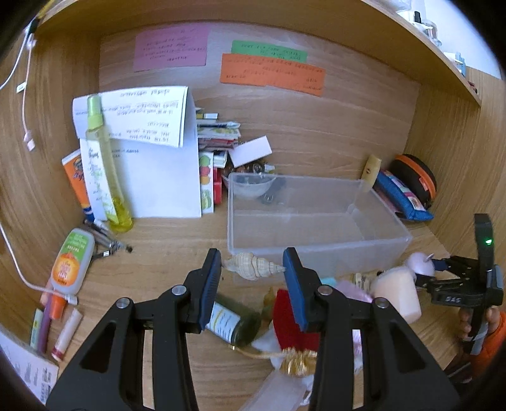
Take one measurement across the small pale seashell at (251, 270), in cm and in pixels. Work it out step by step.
Physical size ≈ 1.6 cm
Edges: (247, 279), (257, 257)
Apparent size = √((257 − 247)² + (279 − 257)²) = 24 px
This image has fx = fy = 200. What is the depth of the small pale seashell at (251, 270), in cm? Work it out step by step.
Distance = focal length × physical size / apparent size = 200 × 1.6 / 24 = 13.3 cm
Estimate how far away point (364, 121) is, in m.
0.386
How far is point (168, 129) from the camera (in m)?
0.191
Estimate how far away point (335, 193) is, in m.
0.342
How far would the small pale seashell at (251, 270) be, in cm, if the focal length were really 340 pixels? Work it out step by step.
Distance = focal length × physical size / apparent size = 340 × 1.6 / 24 = 22.7 cm
